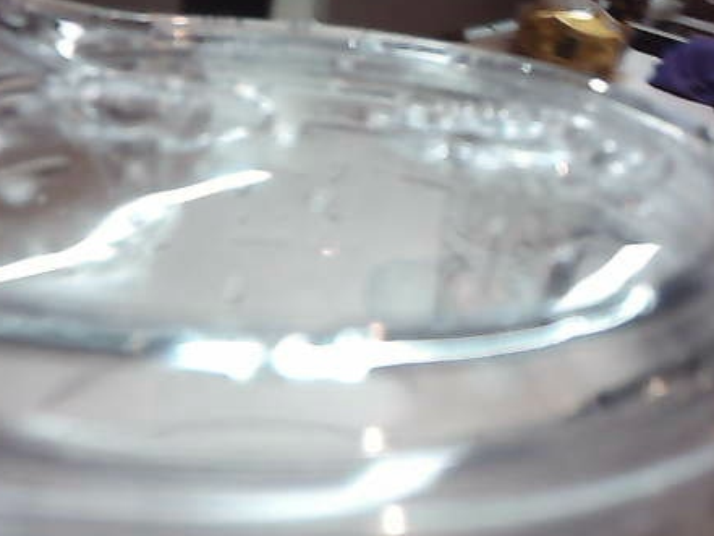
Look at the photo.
more distant of the spot at column 667, row 68 / the spot at column 308, row 7: spot at column 667, row 68
the spot at column 313, row 18 → the spot at column 437, row 12 length (millimeters): 221
spatial distance the spot at column 308, row 7 to the spot at column 692, row 102 (millimeters): 531
